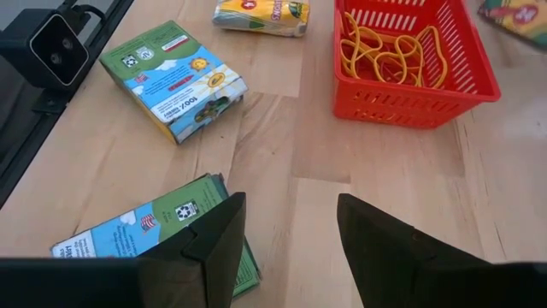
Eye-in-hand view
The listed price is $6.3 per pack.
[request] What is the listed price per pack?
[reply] $6.3
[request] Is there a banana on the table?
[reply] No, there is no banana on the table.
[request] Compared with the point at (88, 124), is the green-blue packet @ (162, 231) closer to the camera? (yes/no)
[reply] Yes.
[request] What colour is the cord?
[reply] Yellow
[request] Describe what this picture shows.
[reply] A dark two-fingered gripper is over a light wooden tabletop with green and blue packages, a yellow packet, and a red plastic basket holding a yellow cord.
